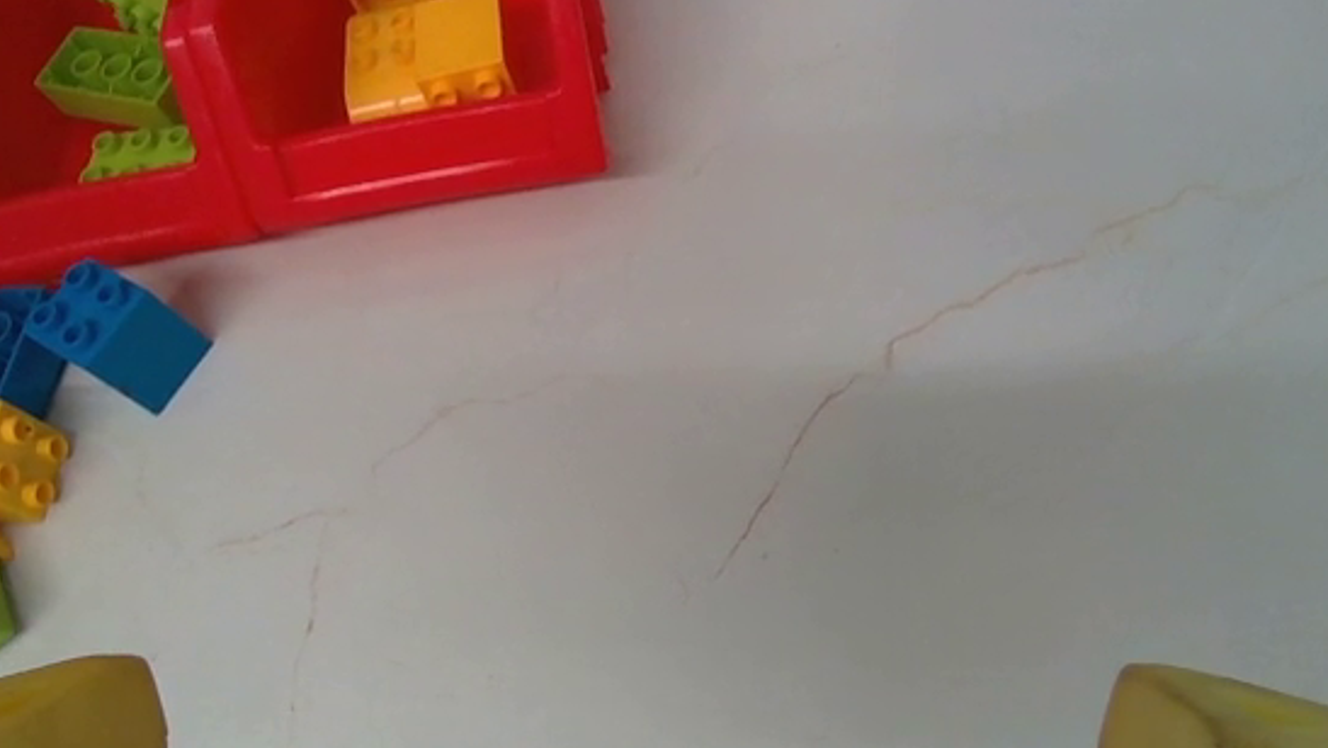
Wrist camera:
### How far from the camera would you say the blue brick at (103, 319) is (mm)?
Roughly 302 mm

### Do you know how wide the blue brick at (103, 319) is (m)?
Roughly 0.030 m

